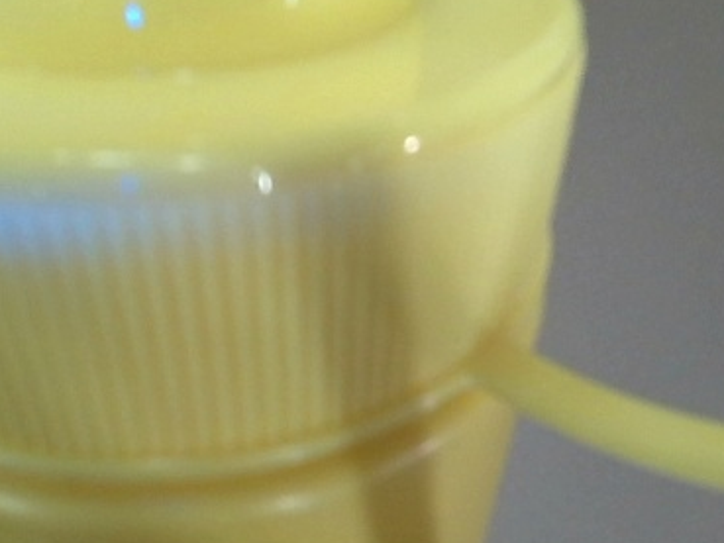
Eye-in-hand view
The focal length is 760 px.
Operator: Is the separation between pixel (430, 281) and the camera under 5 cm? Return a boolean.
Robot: False
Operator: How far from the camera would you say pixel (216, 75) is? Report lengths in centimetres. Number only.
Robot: 12.3
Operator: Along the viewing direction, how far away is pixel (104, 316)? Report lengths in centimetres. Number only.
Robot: 7.6
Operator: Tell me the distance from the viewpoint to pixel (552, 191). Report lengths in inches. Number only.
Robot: 14.8
